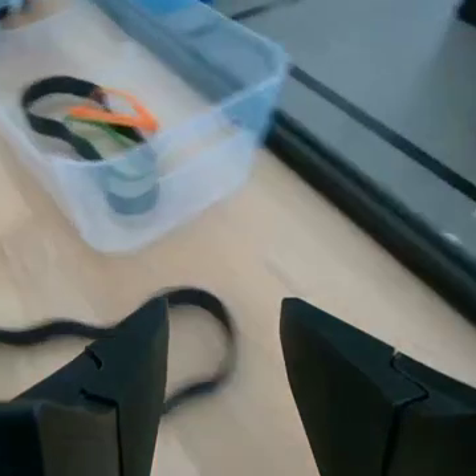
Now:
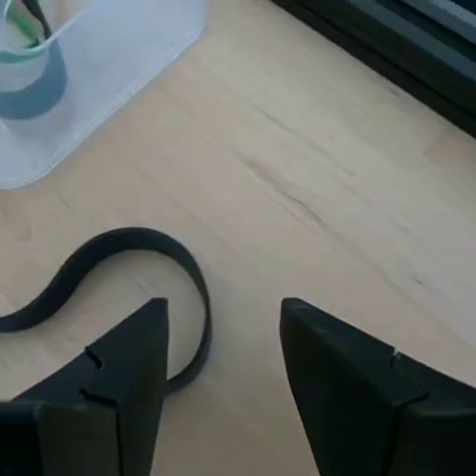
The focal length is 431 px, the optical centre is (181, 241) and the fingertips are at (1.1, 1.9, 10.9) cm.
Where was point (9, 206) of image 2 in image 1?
[110, 265]
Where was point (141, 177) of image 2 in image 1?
[197, 261]
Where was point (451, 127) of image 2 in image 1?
[387, 255]
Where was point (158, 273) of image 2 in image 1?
[201, 321]
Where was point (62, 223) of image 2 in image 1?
[143, 279]
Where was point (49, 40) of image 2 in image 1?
[156, 178]
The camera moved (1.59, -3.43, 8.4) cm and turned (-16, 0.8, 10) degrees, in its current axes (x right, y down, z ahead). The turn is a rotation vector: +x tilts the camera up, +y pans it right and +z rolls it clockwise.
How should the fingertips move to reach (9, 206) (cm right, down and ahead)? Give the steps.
In image 1: (110, 265)
Lens distortion: small
Without the rotation = (110, 265) rotated by (16, -0.8, -10) degrees = (97, 157)
Shift in x = 97 - 9 = 88 px
Pixels from centre = 97 - 181 = -84 px
Depth = (focal length · move right - pixels from centre · move ahead) / shift = (431 · 1.59 - (-84) · 8.4) / 88 = (685.29 - (-705.6)) / 88 = 1390.89 / 88 = 15.8 cm
Right of the camera = (x - centre x) · depth / focal length = (9 - 181) · 15.8 / 431 = -6.3 cm
Down from the camera = (y - centre y) · depth / focal length = (206 - 241) · 15.8 / 431 = -1.3 cm
Offset = (right, down, depth) - fingertips = (-6.3, -1.3, 15.8) - (1.1, 1.9, 10.9) = (-7.4, -3.2, 4.9) cm
Between the fingers? no
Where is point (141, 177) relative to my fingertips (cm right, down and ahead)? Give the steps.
In image 1: (197, 261)
Lens distortion: small
Without the rotation = (197, 261) rotated by (16, -0.8, -10) degrees = (184, 137)
Shift in x = 184 - 141 = 43 px
Pixels from centre = 184 - 181 = 3 px
Depth = (focal length · move right - pixels from centre · move ahead) / shift = (431 · 1.59 - 3 · 8.4) / 43 = (685.29 - 25.2) / 43 = 660.09 / 43 = 15.4 cm
Right of the camera = (x - centre x) · depth / focal length = (141 - 181) · 15.4 / 431 = -1.4 cm
Down from the camera = (y - centre y) · depth / focal length = (177 - 241) · 15.4 / 431 = -2.3 cm
Offset = (right, down, depth) - fingertips = (-1.4, -2.3, 15.4) - (1.1, 1.9, 10.9) = (-2.5, -4.2, 4.5) cm
Between the fingers? no
